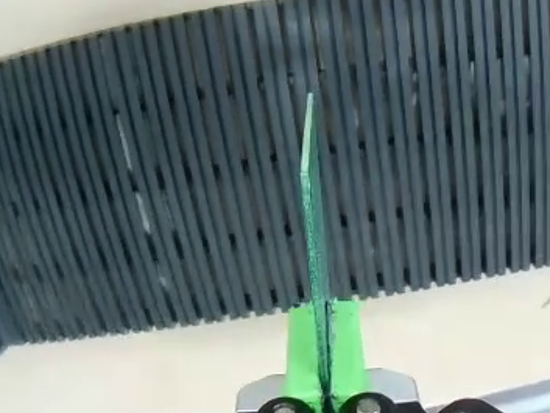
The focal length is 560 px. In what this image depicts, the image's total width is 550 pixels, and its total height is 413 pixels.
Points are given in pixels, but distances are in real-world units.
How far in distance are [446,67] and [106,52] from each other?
177mm

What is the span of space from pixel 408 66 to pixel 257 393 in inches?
8.09

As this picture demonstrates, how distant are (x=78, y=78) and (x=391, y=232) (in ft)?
0.629

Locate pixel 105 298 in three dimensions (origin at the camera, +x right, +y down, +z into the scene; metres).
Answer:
(-0.106, 0.056, 0.336)

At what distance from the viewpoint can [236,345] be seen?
1.195ft

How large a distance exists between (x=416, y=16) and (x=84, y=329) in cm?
27.2

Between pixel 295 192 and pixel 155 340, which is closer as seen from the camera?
pixel 295 192

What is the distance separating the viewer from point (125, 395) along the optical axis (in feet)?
1.266

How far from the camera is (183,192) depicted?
0.305 m

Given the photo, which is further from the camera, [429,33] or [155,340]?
[155,340]

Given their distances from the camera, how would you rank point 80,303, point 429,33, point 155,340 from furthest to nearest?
point 155,340 → point 80,303 → point 429,33

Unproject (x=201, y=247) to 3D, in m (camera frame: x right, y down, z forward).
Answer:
(-0.042, 0.023, 0.317)

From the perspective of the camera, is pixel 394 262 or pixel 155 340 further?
pixel 155 340

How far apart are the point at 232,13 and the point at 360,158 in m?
0.101

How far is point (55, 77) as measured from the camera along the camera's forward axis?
0.286m

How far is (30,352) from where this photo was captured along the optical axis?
14.95 inches

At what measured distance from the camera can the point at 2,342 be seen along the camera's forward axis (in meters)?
0.344

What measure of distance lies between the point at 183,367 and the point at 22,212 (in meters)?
0.148

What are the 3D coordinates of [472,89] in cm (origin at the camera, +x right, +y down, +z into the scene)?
(10.3, -6.2, 27.9)

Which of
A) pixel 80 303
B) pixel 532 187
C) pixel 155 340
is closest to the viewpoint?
pixel 532 187

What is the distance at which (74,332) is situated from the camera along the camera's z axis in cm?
34.6

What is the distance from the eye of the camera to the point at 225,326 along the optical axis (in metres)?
0.358

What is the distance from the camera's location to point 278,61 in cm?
27.8
